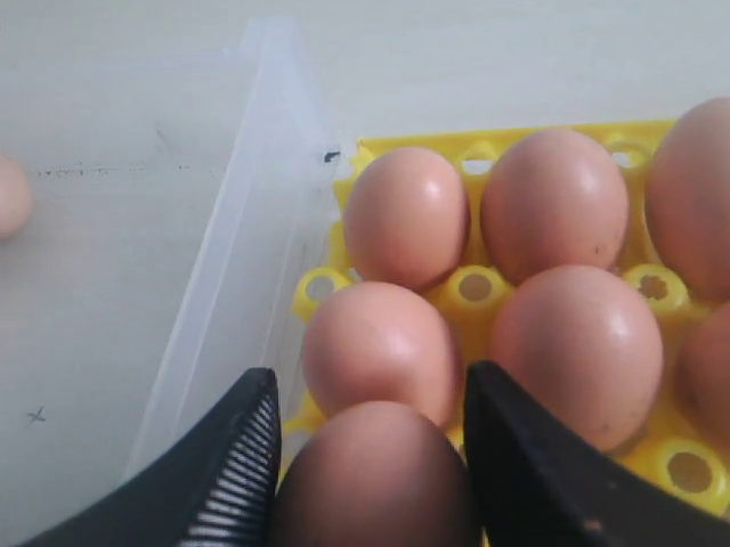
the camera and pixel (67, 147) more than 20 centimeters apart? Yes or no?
yes
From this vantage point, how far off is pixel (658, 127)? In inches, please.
7.8 inches
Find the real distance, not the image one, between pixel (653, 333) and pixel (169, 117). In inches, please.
8.5 inches
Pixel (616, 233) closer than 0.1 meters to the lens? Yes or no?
no
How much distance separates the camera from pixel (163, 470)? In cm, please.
7.5 centimeters
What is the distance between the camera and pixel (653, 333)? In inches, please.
5.1 inches
